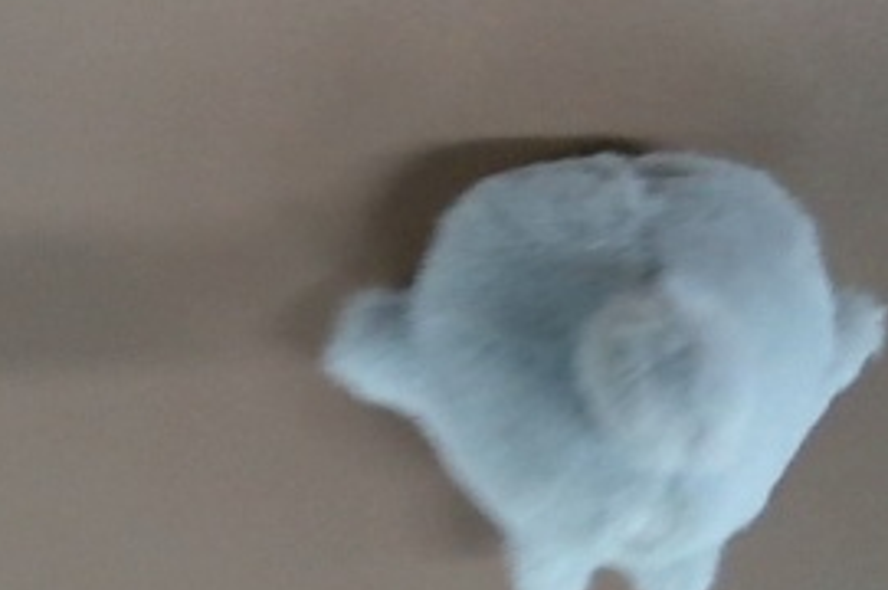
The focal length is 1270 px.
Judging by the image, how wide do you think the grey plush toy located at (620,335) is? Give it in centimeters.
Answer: It measures about 9.0 cm.
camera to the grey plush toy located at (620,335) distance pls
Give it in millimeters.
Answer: 234 mm from the camera.
